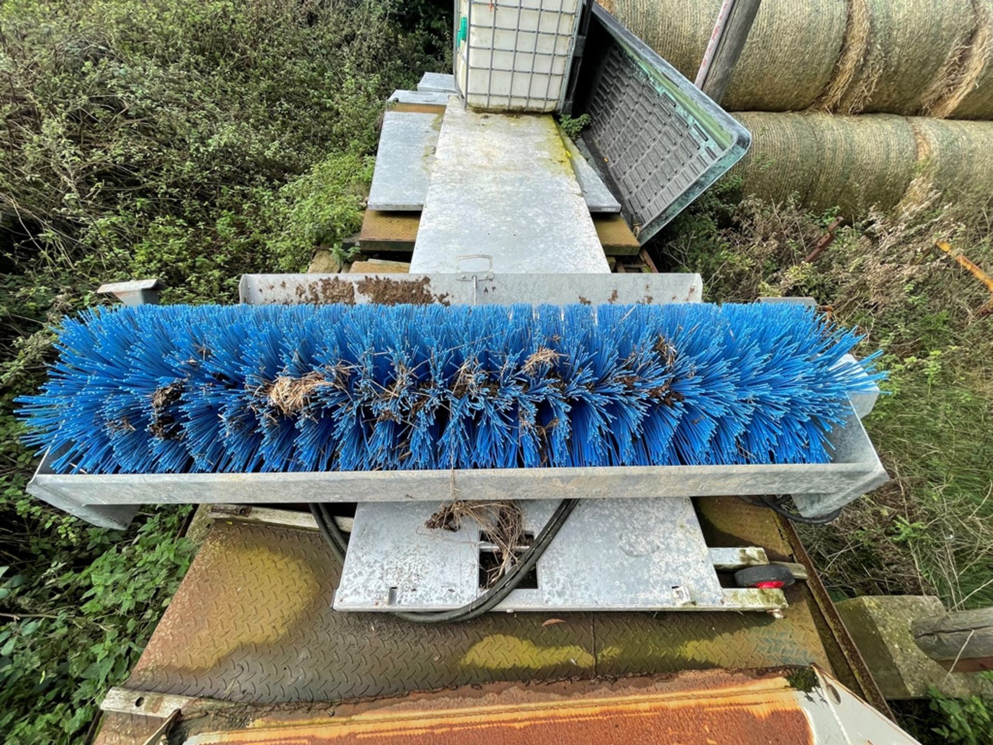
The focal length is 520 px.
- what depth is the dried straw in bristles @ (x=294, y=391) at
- 49.9 inches, roughly.
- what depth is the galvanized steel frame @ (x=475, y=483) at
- 46.8 inches, roughly.
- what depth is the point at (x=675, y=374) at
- 54.7 inches, roughly.
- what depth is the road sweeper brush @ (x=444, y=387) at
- 53.6 inches, roughly.
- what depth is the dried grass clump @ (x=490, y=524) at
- 53.7 inches, roughly.
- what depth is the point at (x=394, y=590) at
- 50.2 inches, roughly.
